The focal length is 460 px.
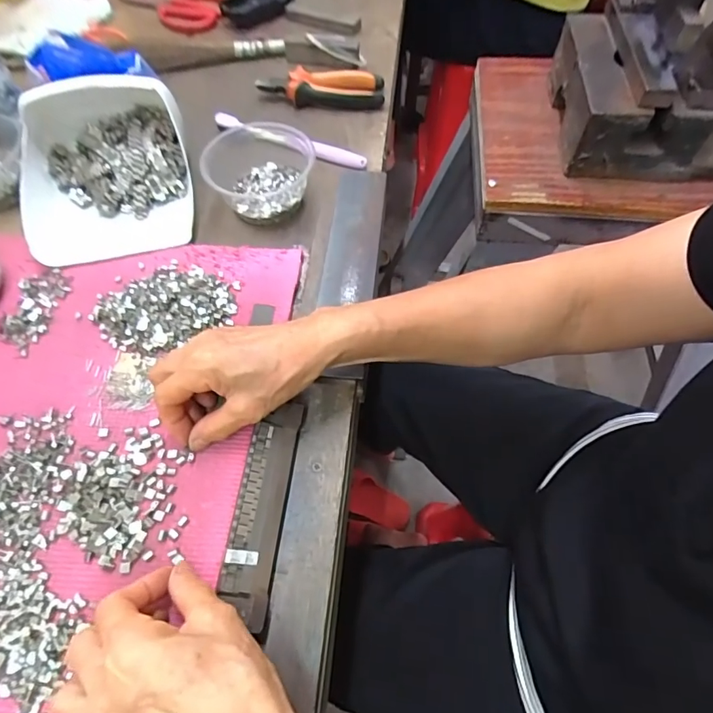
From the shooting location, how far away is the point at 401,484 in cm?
101.0

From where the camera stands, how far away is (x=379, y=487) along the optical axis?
100.3 cm

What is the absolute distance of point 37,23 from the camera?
0.63 m

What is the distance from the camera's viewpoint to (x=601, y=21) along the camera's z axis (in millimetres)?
566

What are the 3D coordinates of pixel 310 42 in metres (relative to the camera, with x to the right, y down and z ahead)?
(-0.058, -0.397, 0.585)

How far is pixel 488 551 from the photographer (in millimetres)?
524

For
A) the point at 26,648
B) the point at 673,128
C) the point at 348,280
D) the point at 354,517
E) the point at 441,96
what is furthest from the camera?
the point at 441,96

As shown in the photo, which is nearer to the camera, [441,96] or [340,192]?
[340,192]

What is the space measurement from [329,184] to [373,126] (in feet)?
0.34

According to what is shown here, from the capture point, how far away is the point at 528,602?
41.3 centimetres

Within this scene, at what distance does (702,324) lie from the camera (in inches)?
11.46

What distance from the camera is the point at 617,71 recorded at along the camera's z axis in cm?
50.9

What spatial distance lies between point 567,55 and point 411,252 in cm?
50.2

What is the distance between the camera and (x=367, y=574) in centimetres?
50.8

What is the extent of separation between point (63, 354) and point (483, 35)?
1.09 metres

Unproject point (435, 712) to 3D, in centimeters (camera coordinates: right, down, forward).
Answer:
(7.3, 32.8, 42.6)

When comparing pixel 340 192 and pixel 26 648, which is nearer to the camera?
pixel 26 648

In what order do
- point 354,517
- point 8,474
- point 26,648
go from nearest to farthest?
point 26,648, point 8,474, point 354,517

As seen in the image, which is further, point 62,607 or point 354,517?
point 354,517

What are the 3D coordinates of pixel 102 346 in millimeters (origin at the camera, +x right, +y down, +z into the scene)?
(-213, -9, 388)

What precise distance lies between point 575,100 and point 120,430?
576 millimetres

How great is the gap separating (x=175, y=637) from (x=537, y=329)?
0.982 feet

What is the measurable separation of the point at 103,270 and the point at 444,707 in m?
0.51
